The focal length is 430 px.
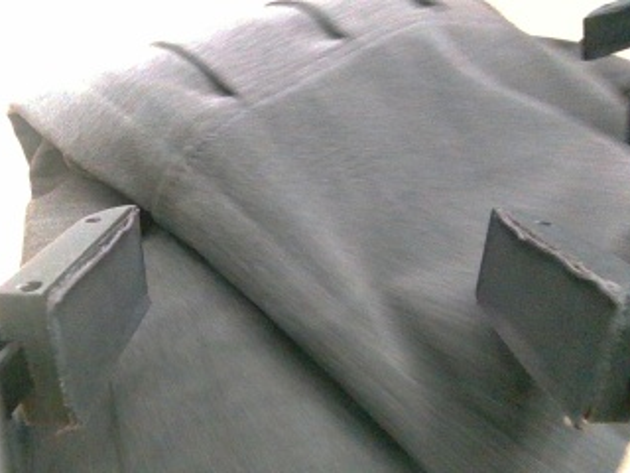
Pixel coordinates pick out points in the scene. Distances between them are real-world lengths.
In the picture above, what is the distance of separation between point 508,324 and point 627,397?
24 millimetres

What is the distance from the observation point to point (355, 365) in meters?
0.102

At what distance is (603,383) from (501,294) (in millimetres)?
27

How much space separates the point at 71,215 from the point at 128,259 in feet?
0.239

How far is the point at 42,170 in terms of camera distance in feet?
0.531

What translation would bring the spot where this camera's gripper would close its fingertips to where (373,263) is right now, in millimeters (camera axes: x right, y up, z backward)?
(19, -12, -17)

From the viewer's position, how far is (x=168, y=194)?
13.9 cm

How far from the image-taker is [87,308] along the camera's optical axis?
0.075 metres

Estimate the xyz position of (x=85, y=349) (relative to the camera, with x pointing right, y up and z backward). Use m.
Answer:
(-0.042, -0.021, -0.075)

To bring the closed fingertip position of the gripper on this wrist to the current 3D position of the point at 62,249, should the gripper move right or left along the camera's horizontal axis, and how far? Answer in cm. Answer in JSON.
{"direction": "left", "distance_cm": 4.5}

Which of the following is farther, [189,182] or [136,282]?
[189,182]

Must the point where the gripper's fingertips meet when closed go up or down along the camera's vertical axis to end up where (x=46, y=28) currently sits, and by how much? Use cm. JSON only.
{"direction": "up", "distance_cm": 11.5}

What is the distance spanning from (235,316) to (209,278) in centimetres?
1.7

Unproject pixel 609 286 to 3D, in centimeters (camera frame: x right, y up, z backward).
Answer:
(4.6, -0.8, -7.0)

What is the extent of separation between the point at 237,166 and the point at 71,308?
0.079 metres

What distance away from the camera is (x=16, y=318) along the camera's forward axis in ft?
0.207

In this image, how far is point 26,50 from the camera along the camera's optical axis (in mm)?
220

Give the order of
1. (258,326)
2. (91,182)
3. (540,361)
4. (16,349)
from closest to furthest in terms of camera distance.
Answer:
(16,349) → (540,361) → (258,326) → (91,182)

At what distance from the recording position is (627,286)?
0.070 metres

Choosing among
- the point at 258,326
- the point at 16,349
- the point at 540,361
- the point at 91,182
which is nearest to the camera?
the point at 16,349

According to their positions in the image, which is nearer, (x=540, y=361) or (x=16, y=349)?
(x=16, y=349)

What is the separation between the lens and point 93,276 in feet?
0.252

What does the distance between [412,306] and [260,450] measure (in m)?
0.051

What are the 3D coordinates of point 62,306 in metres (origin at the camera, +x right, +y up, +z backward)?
(-0.041, -0.011, -0.066)

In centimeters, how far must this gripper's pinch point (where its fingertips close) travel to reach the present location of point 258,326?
3.3

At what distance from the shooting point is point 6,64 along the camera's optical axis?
212 millimetres

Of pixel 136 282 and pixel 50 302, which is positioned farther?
pixel 136 282
